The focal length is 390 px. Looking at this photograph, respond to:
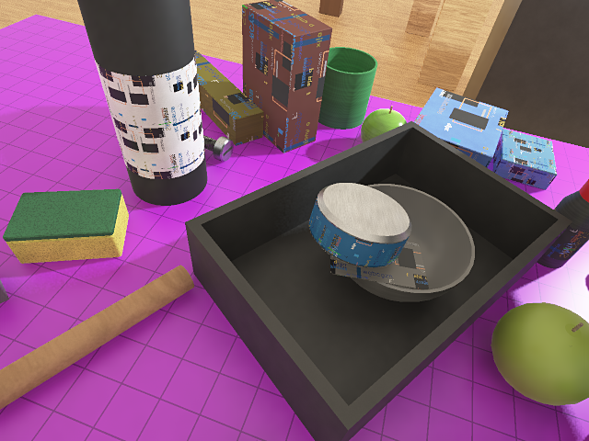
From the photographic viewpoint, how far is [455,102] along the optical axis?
1.756 ft

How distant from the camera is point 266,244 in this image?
1.346 ft

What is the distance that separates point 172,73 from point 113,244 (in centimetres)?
16.8

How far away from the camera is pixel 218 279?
31.7 centimetres

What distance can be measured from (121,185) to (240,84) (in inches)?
11.16

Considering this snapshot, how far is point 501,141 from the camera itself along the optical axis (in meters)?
0.55

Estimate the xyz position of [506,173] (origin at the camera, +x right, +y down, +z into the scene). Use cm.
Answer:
(28.6, -6.4, 52.4)

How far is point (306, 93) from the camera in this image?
477 millimetres

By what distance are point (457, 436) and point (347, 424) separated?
128 mm

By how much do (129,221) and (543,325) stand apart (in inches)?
15.59

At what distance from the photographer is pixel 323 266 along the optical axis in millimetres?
397

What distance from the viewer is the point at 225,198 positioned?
456mm

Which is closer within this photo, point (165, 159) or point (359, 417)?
point (359, 417)

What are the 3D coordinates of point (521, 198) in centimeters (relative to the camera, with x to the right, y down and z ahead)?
(22.9, -2.2, 39.1)

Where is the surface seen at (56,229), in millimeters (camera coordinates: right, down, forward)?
(-217, 8, 354)

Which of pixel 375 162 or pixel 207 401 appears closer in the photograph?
pixel 207 401

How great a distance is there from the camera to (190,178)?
0.43 metres

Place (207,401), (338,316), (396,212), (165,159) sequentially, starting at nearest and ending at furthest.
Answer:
(207,401)
(396,212)
(338,316)
(165,159)

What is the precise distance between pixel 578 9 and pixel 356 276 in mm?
1230

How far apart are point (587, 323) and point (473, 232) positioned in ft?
0.54

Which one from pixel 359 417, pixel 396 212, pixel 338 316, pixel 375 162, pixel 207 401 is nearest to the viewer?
pixel 359 417

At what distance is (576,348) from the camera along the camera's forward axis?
0.28m
